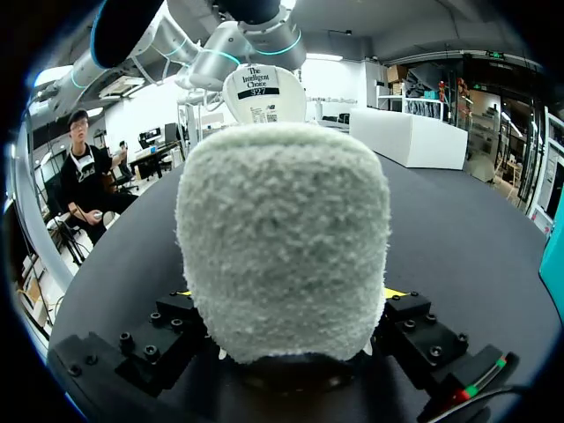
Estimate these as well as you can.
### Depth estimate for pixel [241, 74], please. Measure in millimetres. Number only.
112

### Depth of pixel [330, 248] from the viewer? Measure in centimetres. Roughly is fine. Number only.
4

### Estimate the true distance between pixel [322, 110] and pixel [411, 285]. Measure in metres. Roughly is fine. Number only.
4.06

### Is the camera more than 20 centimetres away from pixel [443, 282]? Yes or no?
No.

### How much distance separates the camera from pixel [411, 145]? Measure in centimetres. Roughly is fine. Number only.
37

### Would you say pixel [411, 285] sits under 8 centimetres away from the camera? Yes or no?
No.

